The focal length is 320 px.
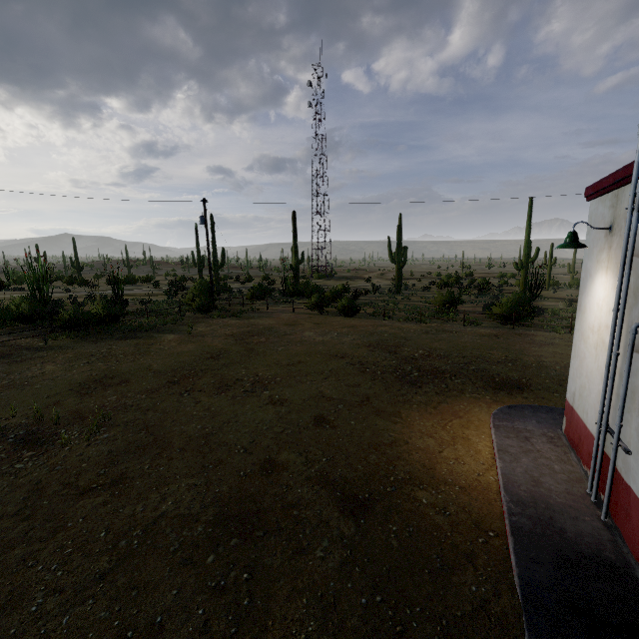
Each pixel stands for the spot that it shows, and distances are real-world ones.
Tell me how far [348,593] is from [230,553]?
1.64 m

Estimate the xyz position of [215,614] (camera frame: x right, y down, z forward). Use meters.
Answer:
(-1.15, 3.26, 3.53)

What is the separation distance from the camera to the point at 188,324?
18.8 meters

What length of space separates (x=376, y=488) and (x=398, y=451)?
120 cm

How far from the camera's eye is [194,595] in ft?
12.3

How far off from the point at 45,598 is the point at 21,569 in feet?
2.37

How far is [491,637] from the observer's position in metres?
3.27

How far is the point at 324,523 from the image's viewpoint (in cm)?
471

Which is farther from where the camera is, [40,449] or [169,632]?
[40,449]

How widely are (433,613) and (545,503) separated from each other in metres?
2.71

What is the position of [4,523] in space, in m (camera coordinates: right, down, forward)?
(-4.74, 3.08, 4.81)

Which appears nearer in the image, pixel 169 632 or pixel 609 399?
pixel 169 632

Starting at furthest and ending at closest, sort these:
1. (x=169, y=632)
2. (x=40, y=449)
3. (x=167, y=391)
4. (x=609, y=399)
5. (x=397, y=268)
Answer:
1. (x=397, y=268)
2. (x=167, y=391)
3. (x=40, y=449)
4. (x=609, y=399)
5. (x=169, y=632)

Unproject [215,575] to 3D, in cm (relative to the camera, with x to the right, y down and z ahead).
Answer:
(-130, 319, 398)

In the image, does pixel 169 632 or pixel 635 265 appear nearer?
pixel 169 632

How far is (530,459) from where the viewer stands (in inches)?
238

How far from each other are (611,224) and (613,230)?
0.50 ft

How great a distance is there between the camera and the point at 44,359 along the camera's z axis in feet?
43.1

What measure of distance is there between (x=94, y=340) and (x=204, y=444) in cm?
1321

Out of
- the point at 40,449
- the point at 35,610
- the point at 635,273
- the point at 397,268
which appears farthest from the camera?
the point at 397,268

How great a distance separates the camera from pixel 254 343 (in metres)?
15.4

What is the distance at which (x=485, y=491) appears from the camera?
5367 mm

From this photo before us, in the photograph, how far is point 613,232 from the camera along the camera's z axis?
201 inches
